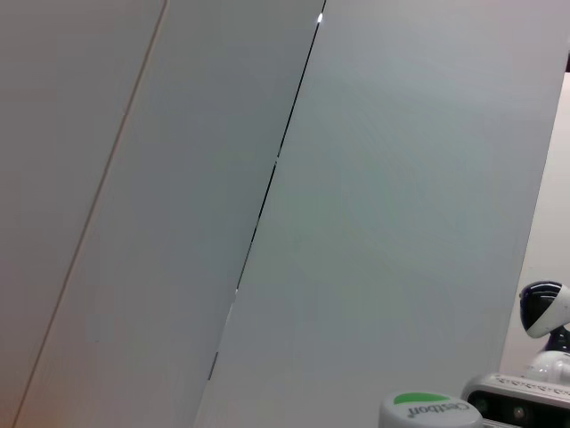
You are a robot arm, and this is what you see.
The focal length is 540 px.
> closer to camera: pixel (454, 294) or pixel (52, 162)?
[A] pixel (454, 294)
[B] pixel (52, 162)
B
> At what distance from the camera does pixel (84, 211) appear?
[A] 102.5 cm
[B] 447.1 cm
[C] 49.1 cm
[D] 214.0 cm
C
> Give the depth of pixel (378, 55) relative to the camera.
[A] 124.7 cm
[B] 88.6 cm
B
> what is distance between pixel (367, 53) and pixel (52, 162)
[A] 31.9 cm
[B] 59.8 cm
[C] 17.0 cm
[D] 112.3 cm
B
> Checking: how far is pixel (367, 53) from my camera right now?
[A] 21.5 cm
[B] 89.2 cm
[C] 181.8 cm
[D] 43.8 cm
B
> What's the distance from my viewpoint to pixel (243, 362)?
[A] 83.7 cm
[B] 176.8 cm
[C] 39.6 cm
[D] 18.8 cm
A
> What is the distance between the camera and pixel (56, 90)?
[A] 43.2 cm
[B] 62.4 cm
A
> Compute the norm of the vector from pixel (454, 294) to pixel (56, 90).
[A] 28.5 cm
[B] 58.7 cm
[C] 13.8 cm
B
